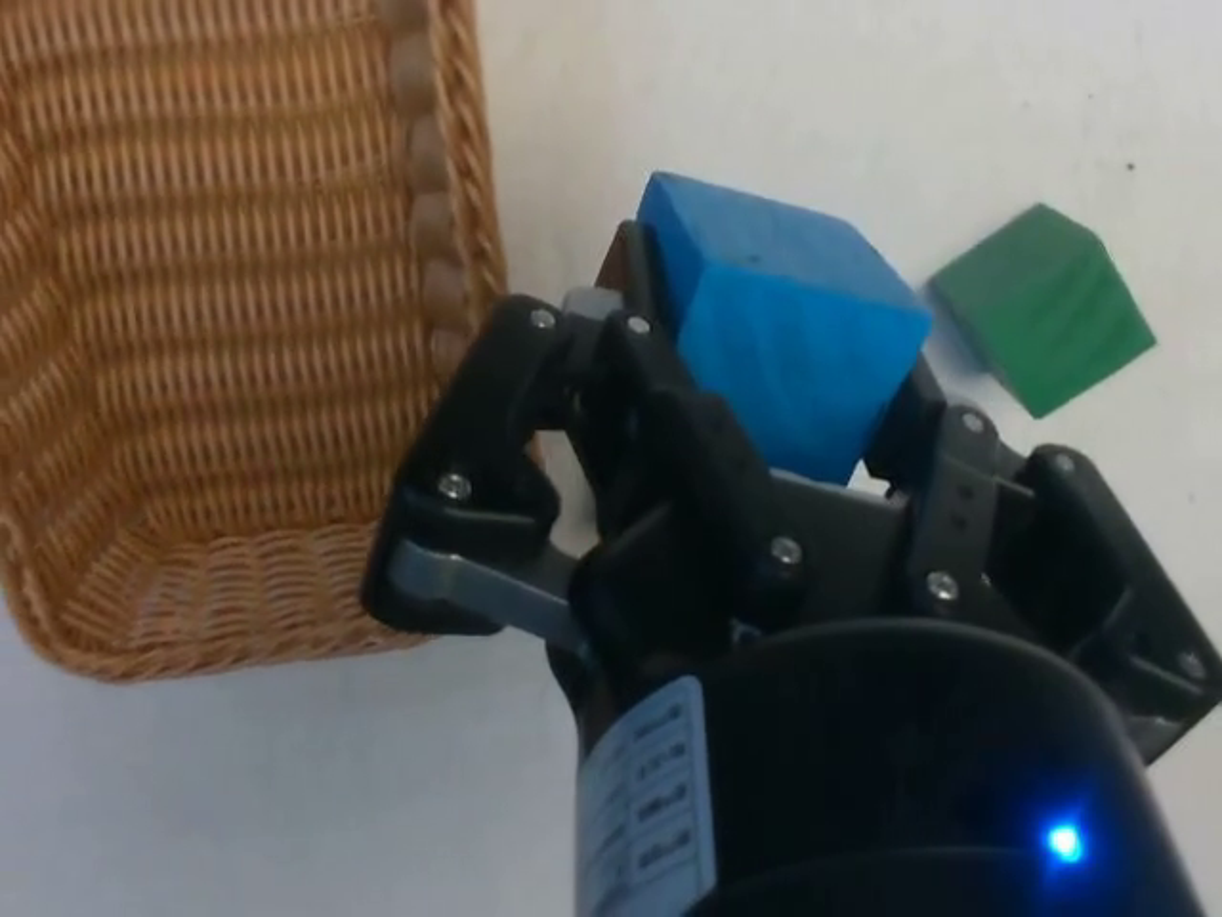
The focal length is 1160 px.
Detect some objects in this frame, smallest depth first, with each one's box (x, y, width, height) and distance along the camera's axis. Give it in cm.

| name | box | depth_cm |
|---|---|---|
| green block | [932, 204, 223, 212] | 40.1 |
| brown wicker basket | [0, 0, 504, 680] | 41.3 |

